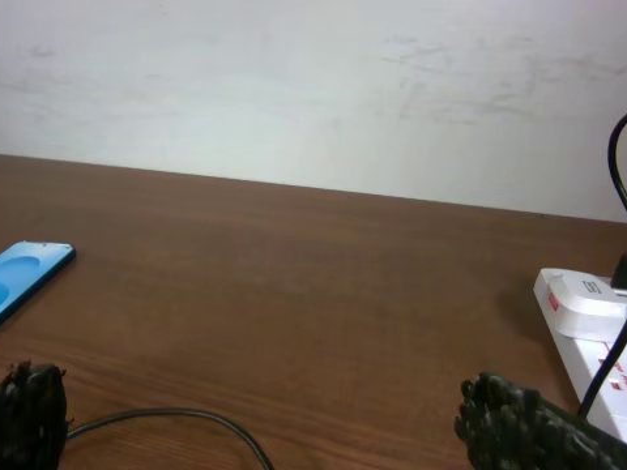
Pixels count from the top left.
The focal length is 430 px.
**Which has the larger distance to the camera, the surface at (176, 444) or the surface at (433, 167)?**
surface at (433, 167)

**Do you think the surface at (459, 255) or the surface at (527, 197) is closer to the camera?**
surface at (459, 255)

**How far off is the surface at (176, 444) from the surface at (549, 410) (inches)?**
10

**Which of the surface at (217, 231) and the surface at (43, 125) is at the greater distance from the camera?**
surface at (43, 125)

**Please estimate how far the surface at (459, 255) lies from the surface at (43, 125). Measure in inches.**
26

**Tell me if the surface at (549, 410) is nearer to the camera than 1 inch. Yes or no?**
No.

